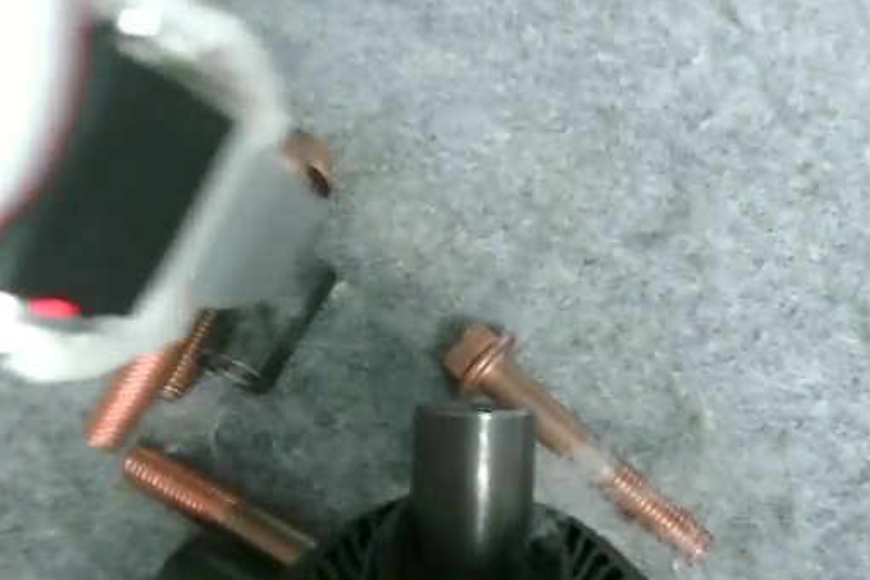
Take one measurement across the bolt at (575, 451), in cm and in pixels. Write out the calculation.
Physical size: about 6.3 cm
Edge pixels: (461, 340), (667, 541)
Size in the image = sqrt((667 - 461)^2 + (541 - 340)^2) = 288 px
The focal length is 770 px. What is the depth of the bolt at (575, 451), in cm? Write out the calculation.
Depth = focal length * physical size / size in the image = 770 * 6.3 / 288 = 16.8 cm
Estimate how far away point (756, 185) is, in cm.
21.4
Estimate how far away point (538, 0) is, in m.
0.233
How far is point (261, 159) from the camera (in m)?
0.107
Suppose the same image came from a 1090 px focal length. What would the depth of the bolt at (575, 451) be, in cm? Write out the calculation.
Depth = focal length * physical size / size in the image = 1090 * 6.3 / 288 = 23.8 cm
